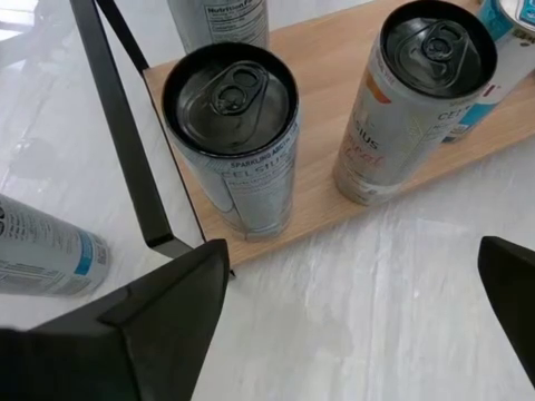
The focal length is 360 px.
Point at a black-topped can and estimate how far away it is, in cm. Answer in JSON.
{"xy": [430, 67], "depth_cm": 16.3}
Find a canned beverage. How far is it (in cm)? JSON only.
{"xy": [230, 94], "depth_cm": 14.8}
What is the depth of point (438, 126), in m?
0.18
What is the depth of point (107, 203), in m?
0.33
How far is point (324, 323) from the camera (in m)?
0.31
